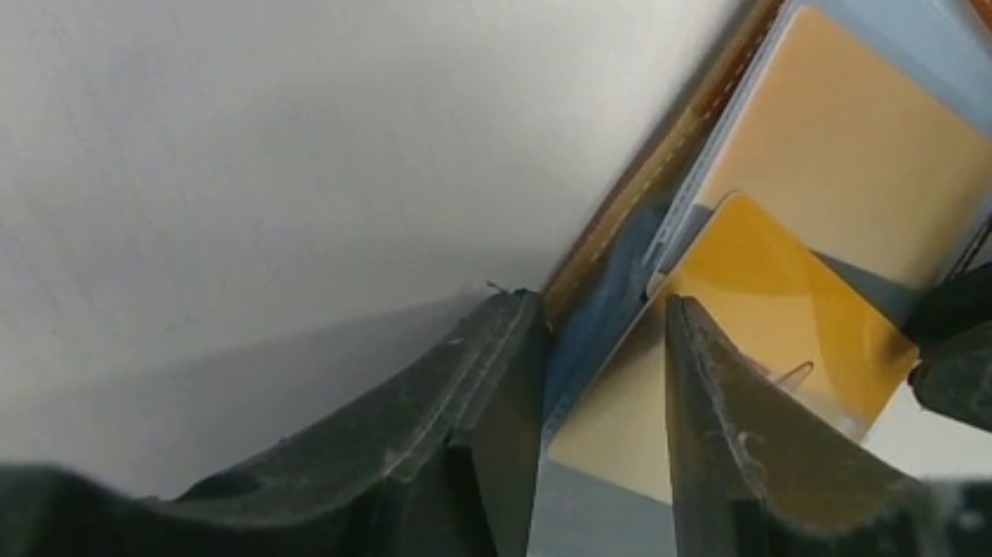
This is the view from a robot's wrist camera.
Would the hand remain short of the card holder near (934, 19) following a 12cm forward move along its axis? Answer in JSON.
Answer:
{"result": false}
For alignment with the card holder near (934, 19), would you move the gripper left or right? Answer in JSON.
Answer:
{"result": "right"}
